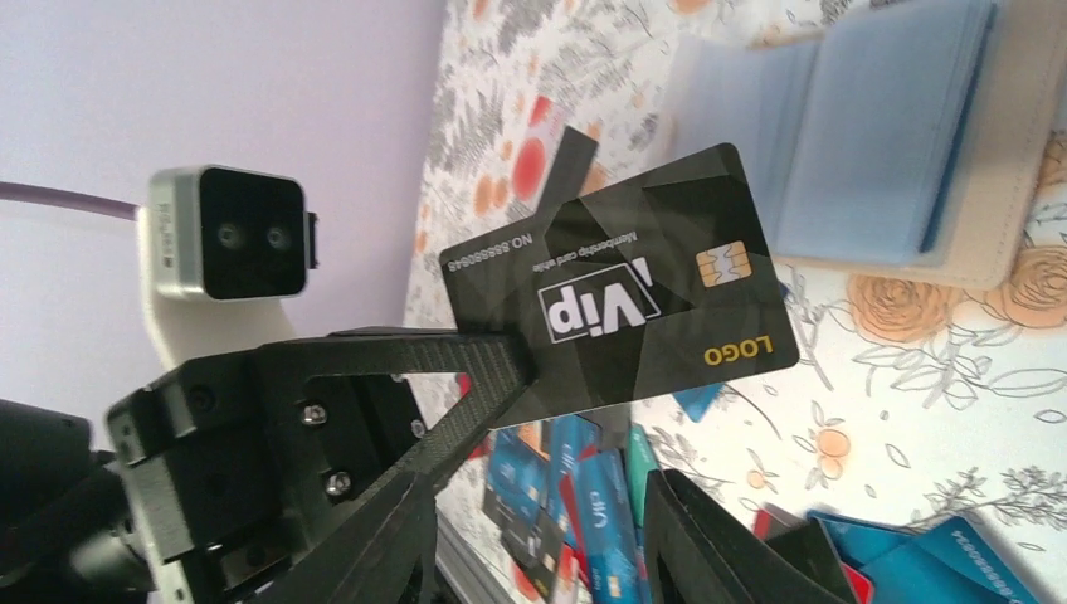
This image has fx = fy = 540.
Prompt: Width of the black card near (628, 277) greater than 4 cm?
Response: Yep

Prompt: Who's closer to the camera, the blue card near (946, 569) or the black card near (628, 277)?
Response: The black card

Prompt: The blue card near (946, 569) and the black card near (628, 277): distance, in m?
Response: 0.153 m

